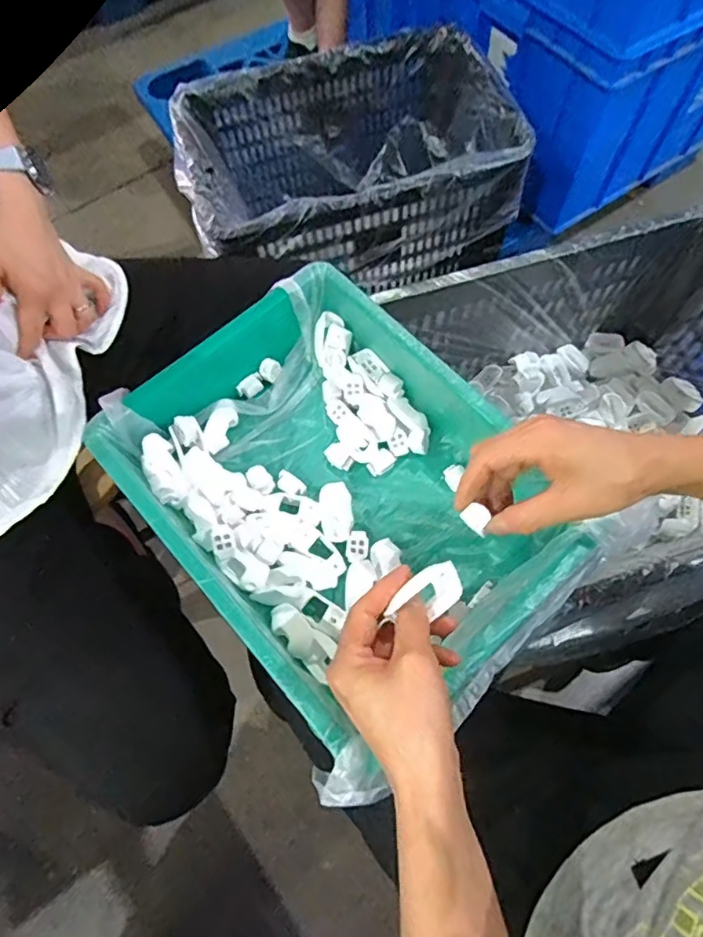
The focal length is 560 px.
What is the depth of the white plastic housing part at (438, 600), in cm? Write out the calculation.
Opposite edges: (383, 621), (455, 568)
Actual span ≈ 5.7 cm
Span in the image = √((455 − 383)² + (621 − 568)²) = 89 px
Depth = focal length × actual span ÷ span in the image = 560 × 5.7 ÷ 89 = 35.9 cm
